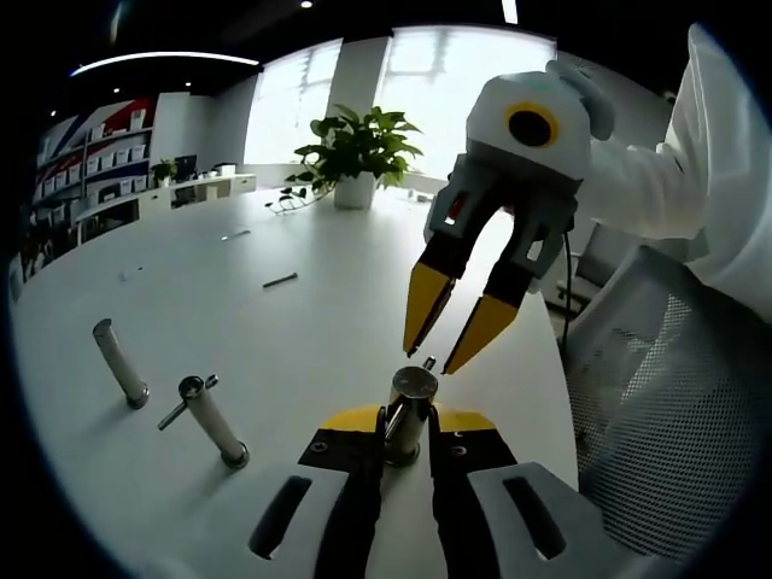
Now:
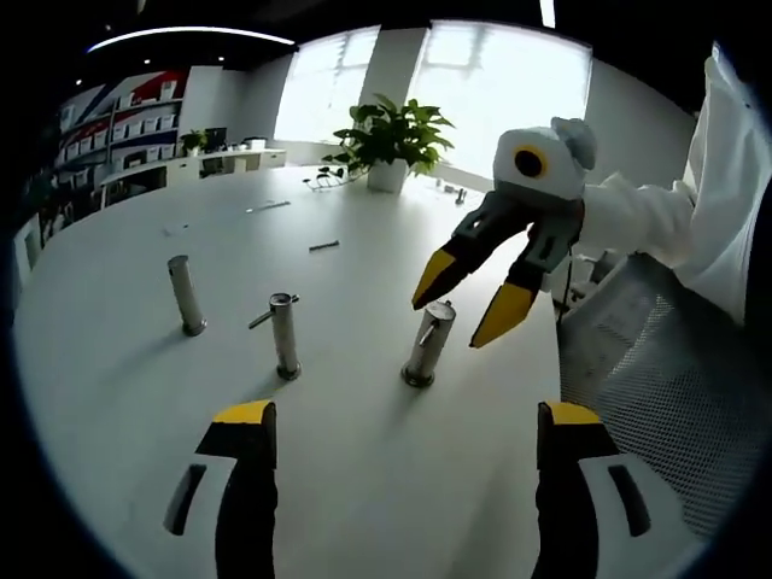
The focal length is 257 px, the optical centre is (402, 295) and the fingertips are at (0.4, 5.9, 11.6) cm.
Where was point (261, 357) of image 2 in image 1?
[201, 443]
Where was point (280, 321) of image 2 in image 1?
[199, 412]
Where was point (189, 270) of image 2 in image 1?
[115, 337]
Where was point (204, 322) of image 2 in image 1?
[146, 391]
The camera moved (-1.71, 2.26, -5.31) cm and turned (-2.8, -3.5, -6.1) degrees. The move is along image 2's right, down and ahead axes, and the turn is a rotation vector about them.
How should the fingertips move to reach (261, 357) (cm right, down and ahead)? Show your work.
Same point in image 1: (201, 443)
Lens distortion: too large to triangulate
Depth ≈ 17.0 cm
Right of the camera ≈ -10.8 cm
Down from the camera ≈ 4.8 cm
Offset = (right, down, depth) − fingertips = (-10.8, 4.8, 17.0) − (0.4, 5.9, 11.6) = (-11.2, -1.1, 5.4) cm
Is that point where the fingertips would close? no
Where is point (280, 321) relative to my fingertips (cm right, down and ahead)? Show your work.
Same point in image 1: (199, 412)
Lens distortion: too large to triangulate
Depth ≈ 13.6 cm
Right of the camera ≈ -7.1 cm
Down from the camera ≈ 1.5 cm
Offset = (right, down, depth) − fingertips = (-7.1, 1.5, 13.6) − (0.4, 5.9, 11.6) = (-7.5, -4.4, 2.0) cm
Is that point where the fingertips would close? no
